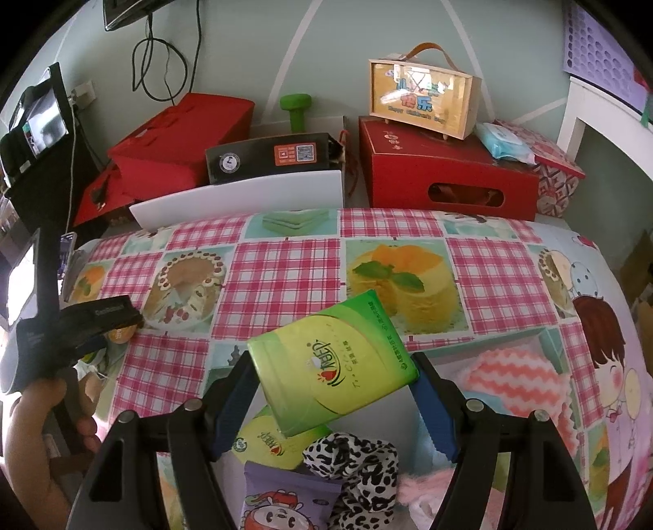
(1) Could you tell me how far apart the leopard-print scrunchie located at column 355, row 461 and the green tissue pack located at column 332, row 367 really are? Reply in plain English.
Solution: I'd say 6.5cm.
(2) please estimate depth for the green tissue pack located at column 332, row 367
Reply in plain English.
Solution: It's 9.9cm away.
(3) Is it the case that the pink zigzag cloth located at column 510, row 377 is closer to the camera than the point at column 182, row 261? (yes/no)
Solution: Yes.
